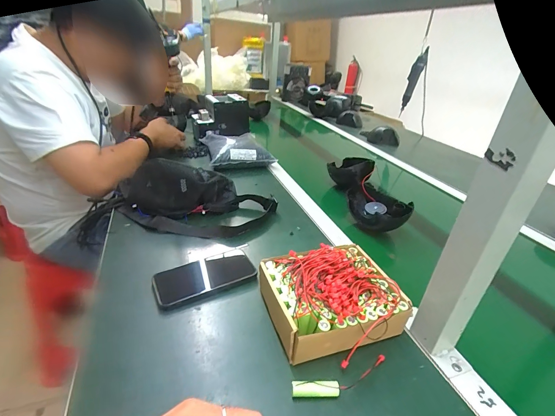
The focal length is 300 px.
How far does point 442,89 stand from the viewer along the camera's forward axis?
49.43 inches

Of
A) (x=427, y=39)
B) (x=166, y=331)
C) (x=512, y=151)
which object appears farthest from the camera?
(x=427, y=39)

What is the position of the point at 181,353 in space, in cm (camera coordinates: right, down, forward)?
(-11.3, 17.1, 34.8)

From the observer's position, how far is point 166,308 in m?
0.402

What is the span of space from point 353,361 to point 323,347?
0.133 ft

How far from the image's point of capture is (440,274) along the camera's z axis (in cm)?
34.4

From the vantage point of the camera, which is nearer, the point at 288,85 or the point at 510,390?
the point at 510,390

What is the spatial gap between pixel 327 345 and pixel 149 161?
1.621 ft

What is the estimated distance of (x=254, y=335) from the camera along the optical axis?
0.376 meters

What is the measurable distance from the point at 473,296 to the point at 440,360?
0.098 meters

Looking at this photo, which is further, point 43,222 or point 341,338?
point 43,222

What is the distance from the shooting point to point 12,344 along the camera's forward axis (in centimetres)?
115.3

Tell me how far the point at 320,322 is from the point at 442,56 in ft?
4.060

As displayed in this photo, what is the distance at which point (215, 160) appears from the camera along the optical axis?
79.8cm

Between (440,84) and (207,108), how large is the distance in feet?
3.163

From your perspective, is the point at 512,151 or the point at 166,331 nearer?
the point at 512,151

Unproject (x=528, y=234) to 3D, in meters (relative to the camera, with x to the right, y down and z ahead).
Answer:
(0.531, 0.056, 0.625)

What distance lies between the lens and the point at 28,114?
62.6cm

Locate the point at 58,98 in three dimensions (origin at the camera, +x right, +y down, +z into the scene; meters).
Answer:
(-0.478, -0.239, 0.647)

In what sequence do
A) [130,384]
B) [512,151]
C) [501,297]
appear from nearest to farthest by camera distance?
[512,151], [130,384], [501,297]

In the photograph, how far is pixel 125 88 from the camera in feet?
3.711

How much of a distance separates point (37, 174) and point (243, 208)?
522 millimetres

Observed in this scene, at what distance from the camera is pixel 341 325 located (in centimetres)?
33.8
